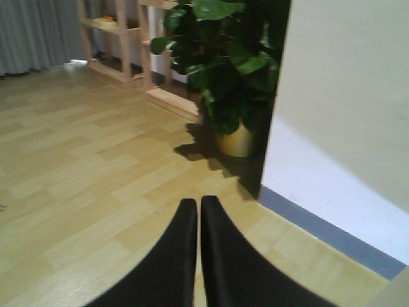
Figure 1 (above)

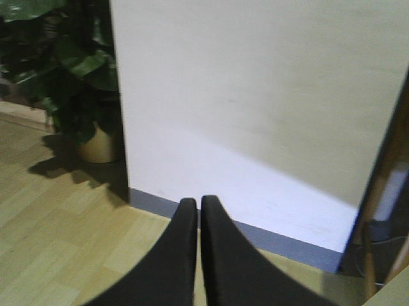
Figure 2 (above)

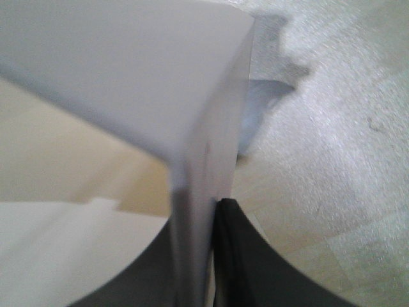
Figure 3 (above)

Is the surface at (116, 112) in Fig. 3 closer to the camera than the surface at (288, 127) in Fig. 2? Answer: yes
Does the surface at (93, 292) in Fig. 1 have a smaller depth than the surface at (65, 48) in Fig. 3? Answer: no
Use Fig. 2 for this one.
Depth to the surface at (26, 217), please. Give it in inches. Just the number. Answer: 56.5
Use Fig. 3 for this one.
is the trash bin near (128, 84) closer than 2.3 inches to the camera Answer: no
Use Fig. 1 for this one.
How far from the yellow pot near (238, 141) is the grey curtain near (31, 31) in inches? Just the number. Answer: 95.7
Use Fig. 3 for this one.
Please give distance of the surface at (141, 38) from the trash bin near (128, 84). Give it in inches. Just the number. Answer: 1.1
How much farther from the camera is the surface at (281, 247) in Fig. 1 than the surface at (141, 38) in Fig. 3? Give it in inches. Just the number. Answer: 40.1
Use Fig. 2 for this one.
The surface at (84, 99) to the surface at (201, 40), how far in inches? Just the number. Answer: 29.2
